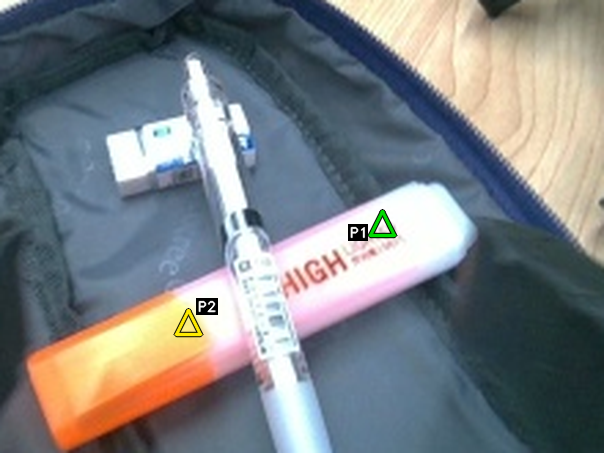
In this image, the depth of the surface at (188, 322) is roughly 13.8 centimetres.
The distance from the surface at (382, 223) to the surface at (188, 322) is 5.7 centimetres.
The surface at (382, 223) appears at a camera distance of 16.1 centimetres.
